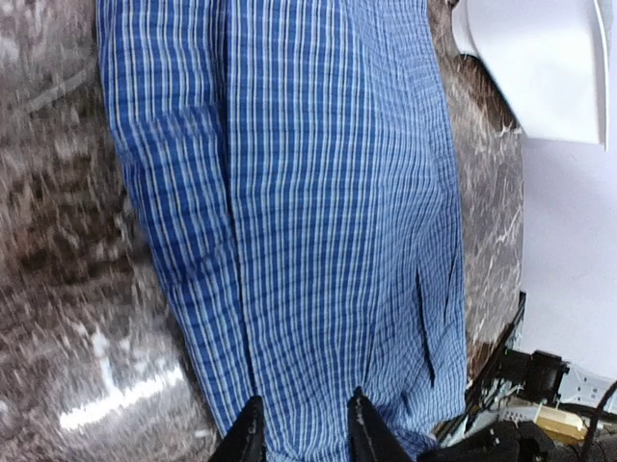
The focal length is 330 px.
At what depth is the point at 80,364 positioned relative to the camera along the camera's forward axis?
0.370ft

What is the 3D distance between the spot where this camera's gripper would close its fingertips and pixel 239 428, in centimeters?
2.8

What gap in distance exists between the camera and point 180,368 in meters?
0.144

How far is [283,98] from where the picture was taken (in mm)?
131

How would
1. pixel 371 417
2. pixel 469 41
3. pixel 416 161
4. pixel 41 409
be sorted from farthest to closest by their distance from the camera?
pixel 469 41, pixel 416 161, pixel 41 409, pixel 371 417

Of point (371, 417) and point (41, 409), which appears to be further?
point (41, 409)

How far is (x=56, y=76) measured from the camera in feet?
0.316

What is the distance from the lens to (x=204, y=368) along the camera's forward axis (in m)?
0.130

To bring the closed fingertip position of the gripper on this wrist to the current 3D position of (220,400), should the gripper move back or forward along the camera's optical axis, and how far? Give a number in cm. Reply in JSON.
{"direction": "forward", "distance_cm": 4.4}

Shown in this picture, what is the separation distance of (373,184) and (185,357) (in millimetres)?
130

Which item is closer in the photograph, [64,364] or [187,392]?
[64,364]

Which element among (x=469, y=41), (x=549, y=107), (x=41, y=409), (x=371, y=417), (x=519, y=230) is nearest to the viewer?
(x=371, y=417)

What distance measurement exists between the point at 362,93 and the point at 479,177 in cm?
28.9

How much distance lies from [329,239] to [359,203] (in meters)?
0.024

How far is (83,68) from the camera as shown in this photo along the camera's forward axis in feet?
0.338

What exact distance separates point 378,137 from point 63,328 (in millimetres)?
172

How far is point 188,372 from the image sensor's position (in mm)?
147

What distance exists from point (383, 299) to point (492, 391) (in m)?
0.496

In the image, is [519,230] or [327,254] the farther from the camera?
[519,230]

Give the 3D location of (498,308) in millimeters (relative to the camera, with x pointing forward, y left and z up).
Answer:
(485, -339, -130)

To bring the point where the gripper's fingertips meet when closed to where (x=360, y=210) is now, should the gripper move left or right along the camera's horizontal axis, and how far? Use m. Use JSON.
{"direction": "right", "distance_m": 0.029}

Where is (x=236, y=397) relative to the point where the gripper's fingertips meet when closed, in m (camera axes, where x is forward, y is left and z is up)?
(0.048, 0.032, -0.024)

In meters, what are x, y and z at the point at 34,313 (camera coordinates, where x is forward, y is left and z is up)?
(0.100, 0.107, -0.032)

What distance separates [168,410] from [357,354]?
120mm

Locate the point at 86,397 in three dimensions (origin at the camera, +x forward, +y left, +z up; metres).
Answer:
(0.114, 0.096, -0.074)

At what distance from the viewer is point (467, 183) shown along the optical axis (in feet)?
1.097

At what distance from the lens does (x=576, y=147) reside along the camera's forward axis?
0.483 m
